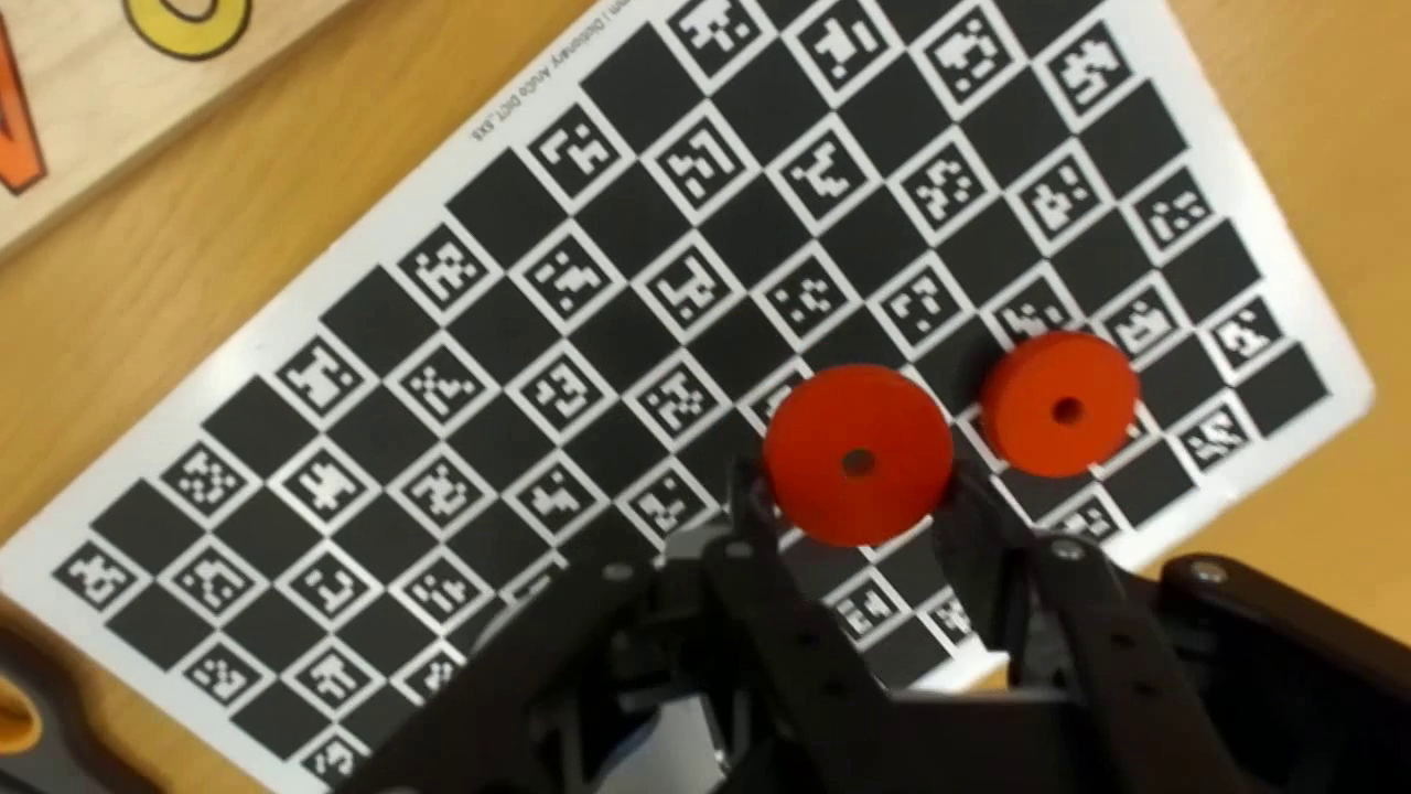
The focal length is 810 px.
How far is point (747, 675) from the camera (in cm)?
9.9
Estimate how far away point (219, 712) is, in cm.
21.7
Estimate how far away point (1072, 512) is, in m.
0.217
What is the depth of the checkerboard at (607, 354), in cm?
19.4
